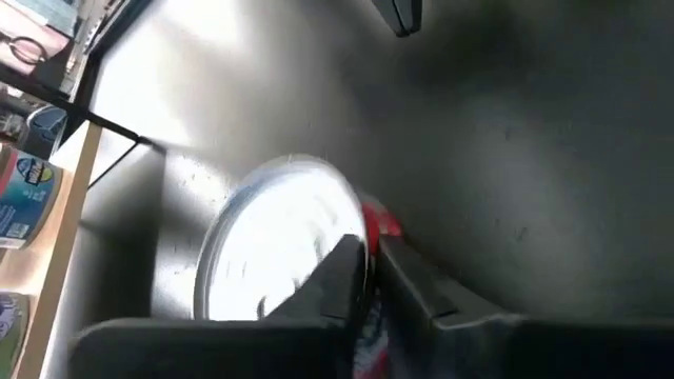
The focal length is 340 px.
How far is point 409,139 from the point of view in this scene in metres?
0.128

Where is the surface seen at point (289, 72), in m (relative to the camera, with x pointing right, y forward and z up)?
(-0.027, 0.186, 0.066)

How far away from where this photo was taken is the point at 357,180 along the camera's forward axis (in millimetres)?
137

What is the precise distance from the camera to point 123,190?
27.0 centimetres

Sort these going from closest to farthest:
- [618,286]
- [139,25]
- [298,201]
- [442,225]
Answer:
[618,286] → [442,225] → [298,201] → [139,25]

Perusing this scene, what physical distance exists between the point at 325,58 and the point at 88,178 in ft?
0.856

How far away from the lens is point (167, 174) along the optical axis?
23.3 centimetres

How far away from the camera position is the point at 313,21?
0.616ft

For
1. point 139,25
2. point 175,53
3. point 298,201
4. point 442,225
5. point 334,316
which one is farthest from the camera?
point 139,25

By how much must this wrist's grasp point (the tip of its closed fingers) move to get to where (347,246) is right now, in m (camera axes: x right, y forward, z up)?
(-0.008, -0.016, 0.004)

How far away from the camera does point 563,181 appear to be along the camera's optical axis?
0.310 ft

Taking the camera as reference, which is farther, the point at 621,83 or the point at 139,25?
the point at 139,25

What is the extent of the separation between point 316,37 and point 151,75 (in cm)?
20.9

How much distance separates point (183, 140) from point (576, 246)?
229 mm

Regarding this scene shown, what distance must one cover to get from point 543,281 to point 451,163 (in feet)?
0.149

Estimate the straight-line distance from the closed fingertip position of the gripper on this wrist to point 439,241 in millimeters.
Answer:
23

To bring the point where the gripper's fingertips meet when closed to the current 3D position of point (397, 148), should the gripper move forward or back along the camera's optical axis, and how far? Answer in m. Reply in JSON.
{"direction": "forward", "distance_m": 0.021}

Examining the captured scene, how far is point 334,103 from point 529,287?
0.355 feet

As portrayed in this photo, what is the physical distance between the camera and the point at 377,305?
9.8 cm

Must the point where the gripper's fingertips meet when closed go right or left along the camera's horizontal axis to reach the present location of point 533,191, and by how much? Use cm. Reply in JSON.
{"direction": "right", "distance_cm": 4.6}

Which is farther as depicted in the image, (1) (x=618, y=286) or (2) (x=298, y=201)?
(2) (x=298, y=201)

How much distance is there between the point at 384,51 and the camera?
14.9 centimetres

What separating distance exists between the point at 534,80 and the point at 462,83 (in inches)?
0.91

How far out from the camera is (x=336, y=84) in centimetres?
16.1

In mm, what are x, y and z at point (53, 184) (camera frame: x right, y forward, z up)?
(-241, 285, 7)

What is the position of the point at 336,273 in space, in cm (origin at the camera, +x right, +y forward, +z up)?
(-0.1, 7.6, -1.8)

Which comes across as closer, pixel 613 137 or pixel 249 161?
pixel 613 137
